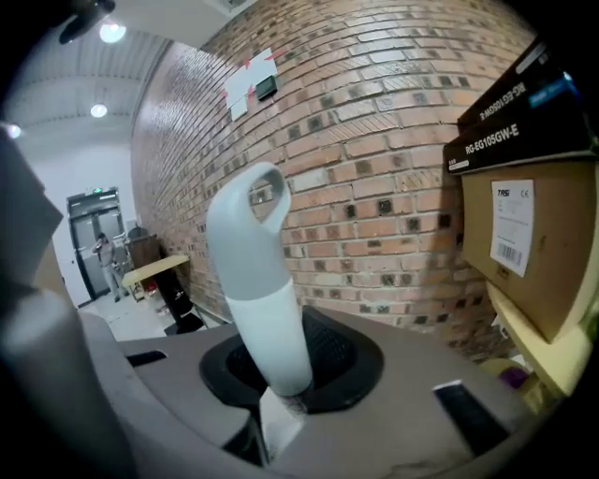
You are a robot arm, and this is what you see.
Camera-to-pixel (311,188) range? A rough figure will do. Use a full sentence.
Measured from the camera, pixel (311,188) is 17 inches away.
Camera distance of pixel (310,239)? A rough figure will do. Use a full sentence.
In this image, the depth of pixel (310,239) is roughly 19 inches.
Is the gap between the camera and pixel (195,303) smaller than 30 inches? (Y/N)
N
